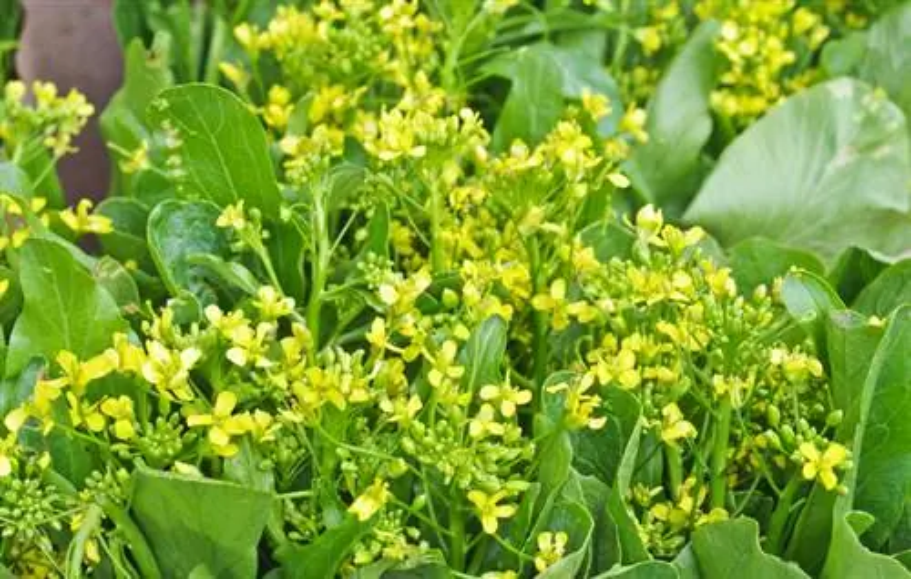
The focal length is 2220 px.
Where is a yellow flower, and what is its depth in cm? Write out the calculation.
Position in the image: (223, 423)
Opposite edges: (219, 392), (226, 456)
Apparent size = sqrt((226 - 219)^2 + (456 - 392)^2) = 64 px
Real size: about 1.6 cm
Distance from the camera = focal length * real size / apparent size = 2220 * 1.6 / 64 = 55.5 cm
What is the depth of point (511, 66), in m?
0.743
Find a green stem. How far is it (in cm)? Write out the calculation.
Position in the image: (317, 268)
Opposite edges: (314, 350), (321, 192)
Apparent size = sqrt((321 - 314)^2 + (350 - 192)^2) = 158 px
Real size: about 4.4 cm
Distance from the camera = focal length * real size / apparent size = 2220 * 4.4 / 158 = 61.8 cm
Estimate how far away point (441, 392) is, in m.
0.566
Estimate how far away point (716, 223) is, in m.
0.753
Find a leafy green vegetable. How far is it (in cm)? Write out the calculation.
Position in the image: (678, 126)
Opposite edges: (658, 203), (706, 22)
Apparent size = sqrt((706 - 658)^2 + (203 - 22)^2) = 187 px
Real size: about 6.5 cm
Distance from the camera = focal length * real size / apparent size = 2220 * 6.5 / 187 = 77.2 cm
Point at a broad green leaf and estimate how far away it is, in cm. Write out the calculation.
Position in the image: (848, 399)
Opposite edges: (808, 570), (857, 314)
Apparent size = sqrt((857 - 808)^2 + (570 - 314)^2) = 261 px
Real size: about 7.0 cm
Distance from the camera = focal length * real size / apparent size = 2220 * 7.0 / 261 = 59.5 cm
